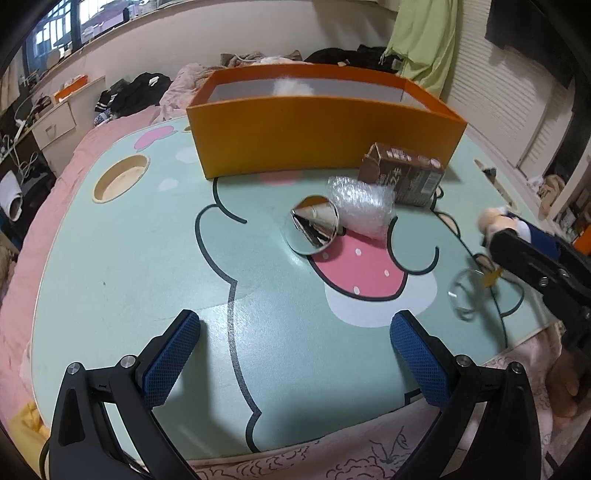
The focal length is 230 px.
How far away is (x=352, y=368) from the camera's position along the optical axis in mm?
107

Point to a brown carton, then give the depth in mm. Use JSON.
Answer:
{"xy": [403, 175], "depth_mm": 149}

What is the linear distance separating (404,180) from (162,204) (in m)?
0.200

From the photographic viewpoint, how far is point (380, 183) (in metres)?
0.156

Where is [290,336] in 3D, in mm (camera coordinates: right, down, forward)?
(-3, 50, 118)

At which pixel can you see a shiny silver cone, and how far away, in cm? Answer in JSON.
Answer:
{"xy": [314, 225], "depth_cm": 14.1}

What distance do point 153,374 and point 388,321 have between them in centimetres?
12.3

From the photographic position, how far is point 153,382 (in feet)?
0.200

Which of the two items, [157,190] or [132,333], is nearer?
[132,333]

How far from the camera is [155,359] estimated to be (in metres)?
0.068

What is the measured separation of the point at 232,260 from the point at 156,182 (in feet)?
0.422

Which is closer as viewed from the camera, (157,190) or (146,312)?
(146,312)

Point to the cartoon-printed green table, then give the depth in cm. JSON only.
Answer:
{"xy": [148, 277], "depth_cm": 13.4}

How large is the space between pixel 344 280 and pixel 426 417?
0.098 metres

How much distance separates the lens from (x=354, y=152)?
0.178m

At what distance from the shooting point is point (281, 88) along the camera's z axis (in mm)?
225

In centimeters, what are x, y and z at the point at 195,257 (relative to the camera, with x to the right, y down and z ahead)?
(-6.9, 0.8, 14.5)

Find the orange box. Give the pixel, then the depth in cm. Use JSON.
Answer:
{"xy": [325, 122], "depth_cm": 15.1}

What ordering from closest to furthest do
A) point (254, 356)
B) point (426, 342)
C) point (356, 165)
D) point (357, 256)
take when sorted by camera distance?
point (426, 342) < point (254, 356) < point (357, 256) < point (356, 165)

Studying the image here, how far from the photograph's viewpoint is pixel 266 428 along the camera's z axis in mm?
87

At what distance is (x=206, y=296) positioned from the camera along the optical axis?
129mm
